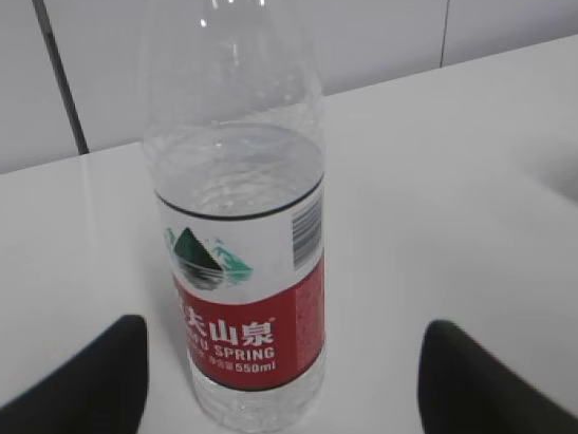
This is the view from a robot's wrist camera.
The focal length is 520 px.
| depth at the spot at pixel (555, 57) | 56.3 centimeters |
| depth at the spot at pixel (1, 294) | 30.5 centimeters |
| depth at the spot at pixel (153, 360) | 26.1 centimeters |
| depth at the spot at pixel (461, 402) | 9.3 centimeters |
